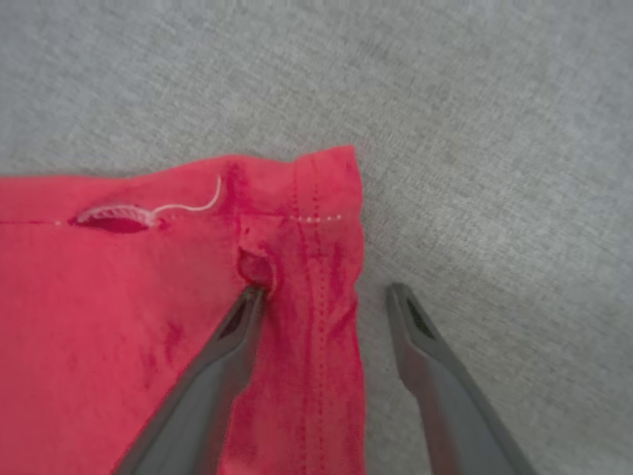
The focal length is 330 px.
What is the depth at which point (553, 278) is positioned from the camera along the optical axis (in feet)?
0.342

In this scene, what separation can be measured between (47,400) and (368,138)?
128 millimetres

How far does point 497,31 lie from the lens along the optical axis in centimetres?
11.0

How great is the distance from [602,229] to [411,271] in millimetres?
68

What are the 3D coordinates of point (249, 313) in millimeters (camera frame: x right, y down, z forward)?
(-18, 20, 86)

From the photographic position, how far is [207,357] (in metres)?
0.072

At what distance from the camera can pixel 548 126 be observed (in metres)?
0.108

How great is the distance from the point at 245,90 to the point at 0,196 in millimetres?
84

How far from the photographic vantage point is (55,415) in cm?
9.5

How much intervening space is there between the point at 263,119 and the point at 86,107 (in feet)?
0.187

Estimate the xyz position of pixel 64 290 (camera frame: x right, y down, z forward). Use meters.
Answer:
(-0.077, 0.016, 0.097)

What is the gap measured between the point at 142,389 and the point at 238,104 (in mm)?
92

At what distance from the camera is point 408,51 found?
0.351 ft

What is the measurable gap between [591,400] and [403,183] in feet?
0.310

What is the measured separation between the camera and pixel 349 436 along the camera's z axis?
0.313 ft

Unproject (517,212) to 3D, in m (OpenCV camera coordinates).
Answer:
(0.066, -0.008, 0.105)

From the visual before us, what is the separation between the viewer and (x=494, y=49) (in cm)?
10.9

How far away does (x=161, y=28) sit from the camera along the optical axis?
0.340ft
